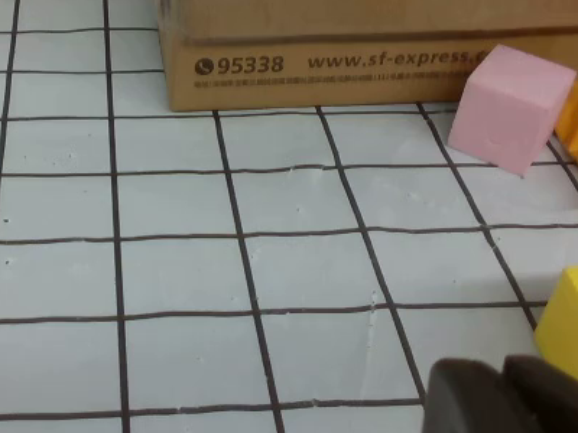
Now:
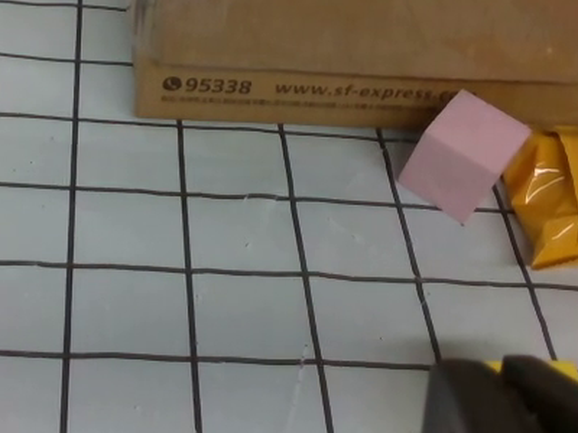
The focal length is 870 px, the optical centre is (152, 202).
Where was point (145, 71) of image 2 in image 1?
[175, 54]
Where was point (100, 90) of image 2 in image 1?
[133, 93]
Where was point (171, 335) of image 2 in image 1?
[229, 292]
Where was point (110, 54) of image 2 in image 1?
[140, 64]
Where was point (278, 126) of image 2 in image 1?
[315, 108]
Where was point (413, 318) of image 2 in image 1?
[486, 261]
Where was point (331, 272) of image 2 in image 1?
[391, 226]
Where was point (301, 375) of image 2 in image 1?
[373, 319]
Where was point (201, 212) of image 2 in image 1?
[247, 185]
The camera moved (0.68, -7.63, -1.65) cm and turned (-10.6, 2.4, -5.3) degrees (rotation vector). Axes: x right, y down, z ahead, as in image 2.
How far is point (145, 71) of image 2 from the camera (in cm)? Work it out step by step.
In image 1: (175, 54)
Lens distortion: small
Without the rotation = (175, 54) rotated by (10.6, -2.4, 5.3) degrees = (161, -117)
Shift in y = -117 − 71 = -188 px
Pixels from centre = -117 − 202 = -319 px
Depth = (focal length × move down − pixels from centre × move ahead) / shift = (870 × (-7.63) − (-319) × (-1.65)) / (-188) = (-6638.1 − 526.35) / (-188) = -7164.45 / (-188) = 38.1 cm
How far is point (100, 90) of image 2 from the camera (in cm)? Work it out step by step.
In image 1: (133, 93)
Lens distortion: small
Without the rotation = (133, 93) rotated by (10.6, -2.4, 5.3) degrees = (113, -80)
Shift in y = -80 − 90 = -170 px
Pixels from centre = -80 − 202 = -282 px
Depth = (focal length × move down − pixels from centre × move ahead) / shift = (870 × (-7.63) − (-282) × (-1.65)) / (-170) = (-6638.1 − 465.3) / (-170) = -7103.4 / (-170) = 41.8 cm
